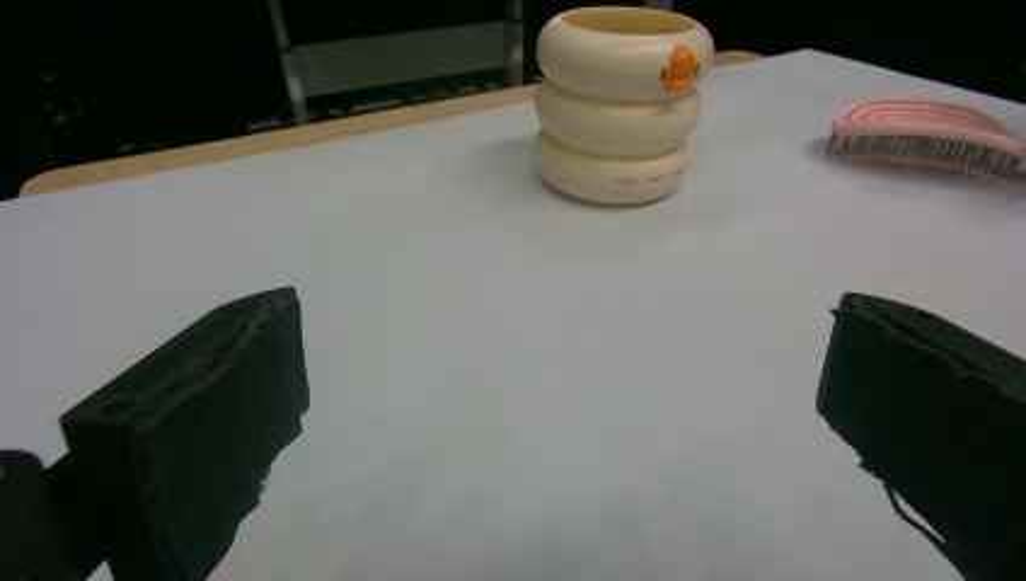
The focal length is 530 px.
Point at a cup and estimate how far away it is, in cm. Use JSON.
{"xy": [625, 56], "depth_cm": 27.4}
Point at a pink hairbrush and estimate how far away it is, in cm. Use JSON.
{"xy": [913, 131], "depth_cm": 35.5}
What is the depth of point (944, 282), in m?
0.27
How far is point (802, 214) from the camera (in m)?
0.33
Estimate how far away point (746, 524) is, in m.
0.17
